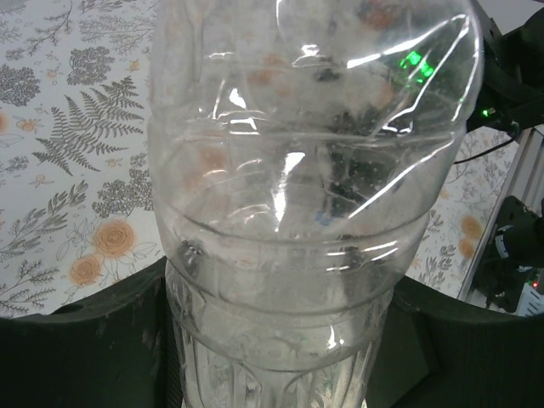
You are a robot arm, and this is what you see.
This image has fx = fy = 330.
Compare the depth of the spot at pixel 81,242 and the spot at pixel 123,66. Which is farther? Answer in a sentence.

That would be the spot at pixel 123,66.

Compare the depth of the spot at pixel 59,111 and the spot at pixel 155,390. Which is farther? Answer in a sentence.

That would be the spot at pixel 59,111.

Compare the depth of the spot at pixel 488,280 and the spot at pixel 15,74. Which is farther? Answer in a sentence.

That would be the spot at pixel 488,280.

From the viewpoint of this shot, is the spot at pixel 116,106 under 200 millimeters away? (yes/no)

no

